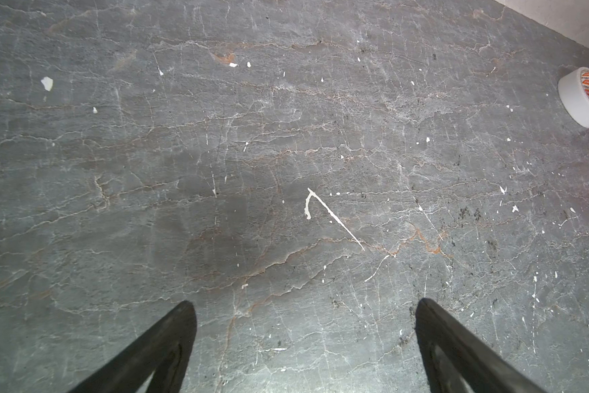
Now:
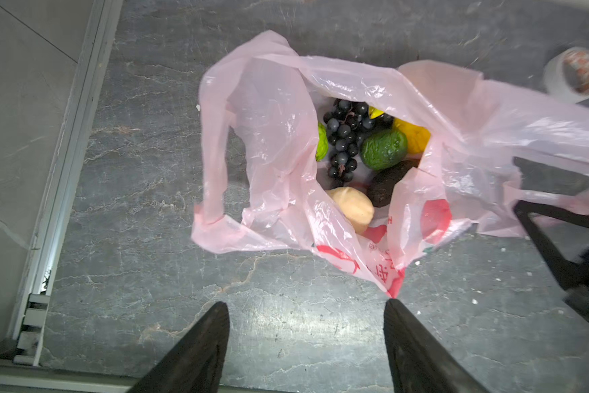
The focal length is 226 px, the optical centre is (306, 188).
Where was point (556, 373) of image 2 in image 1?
out of view
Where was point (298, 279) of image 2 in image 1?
out of view
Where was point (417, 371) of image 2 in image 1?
on the gripper
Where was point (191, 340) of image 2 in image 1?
on the gripper
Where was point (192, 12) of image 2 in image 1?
out of view
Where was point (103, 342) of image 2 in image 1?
out of view
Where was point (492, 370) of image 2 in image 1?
out of view
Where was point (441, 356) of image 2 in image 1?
on the gripper
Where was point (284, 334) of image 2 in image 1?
out of view
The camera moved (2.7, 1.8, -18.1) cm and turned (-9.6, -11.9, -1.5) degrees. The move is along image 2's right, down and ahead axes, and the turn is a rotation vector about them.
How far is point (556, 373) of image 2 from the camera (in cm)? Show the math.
In image 1: out of view, so can't triangulate
Depth: about 37.2 cm
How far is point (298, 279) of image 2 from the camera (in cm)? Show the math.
In image 1: out of view, so can't triangulate
Depth: about 34.8 cm
